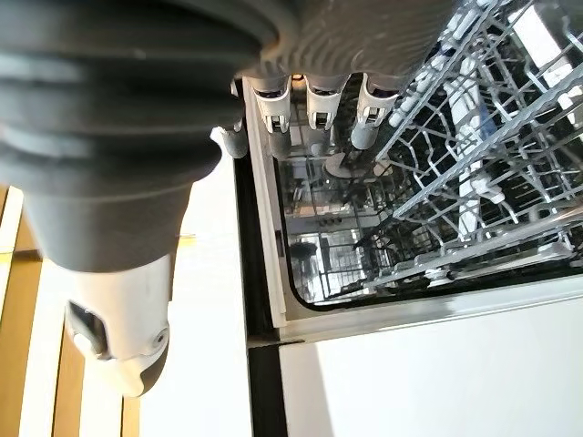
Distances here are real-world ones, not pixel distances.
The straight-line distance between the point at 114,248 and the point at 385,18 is 7.9 cm.
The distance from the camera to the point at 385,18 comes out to 6.6 cm.
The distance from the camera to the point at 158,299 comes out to 7.7 cm.
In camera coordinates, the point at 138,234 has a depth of 6.1 cm.
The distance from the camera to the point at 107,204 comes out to 5.3 cm.
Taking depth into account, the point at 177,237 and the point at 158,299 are 1.9 cm apart.
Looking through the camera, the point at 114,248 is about 6.0 cm away.
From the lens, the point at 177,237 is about 7.1 cm away.
